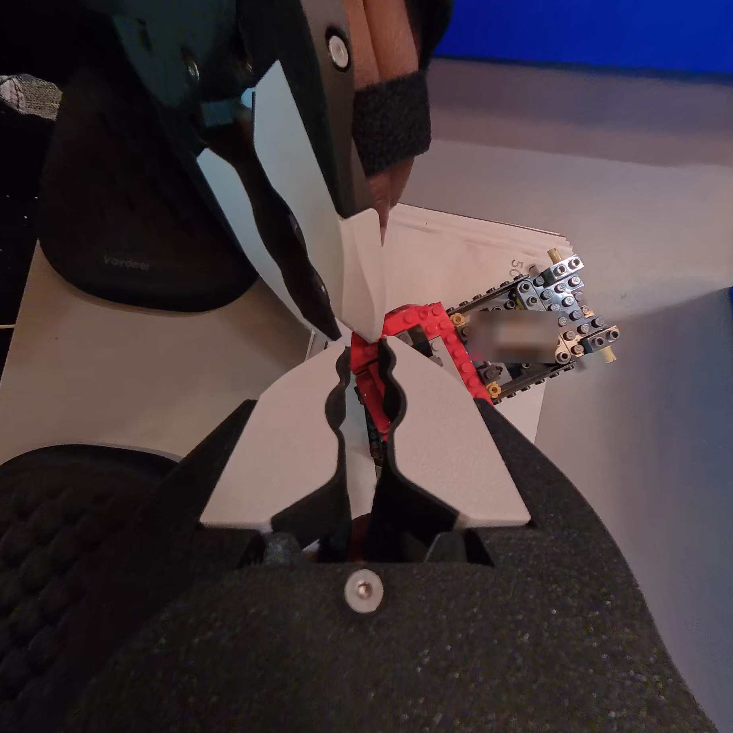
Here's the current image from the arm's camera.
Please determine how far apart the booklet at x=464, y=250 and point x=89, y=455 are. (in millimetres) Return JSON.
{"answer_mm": 226}
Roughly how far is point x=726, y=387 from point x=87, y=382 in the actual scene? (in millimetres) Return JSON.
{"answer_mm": 348}
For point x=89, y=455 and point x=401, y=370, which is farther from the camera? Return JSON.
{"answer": "point x=89, y=455"}
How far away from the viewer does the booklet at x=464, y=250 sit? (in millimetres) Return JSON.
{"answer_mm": 182}
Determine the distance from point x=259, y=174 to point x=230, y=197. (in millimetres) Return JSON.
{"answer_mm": 17}
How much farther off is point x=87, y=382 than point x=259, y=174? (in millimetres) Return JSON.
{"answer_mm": 57}
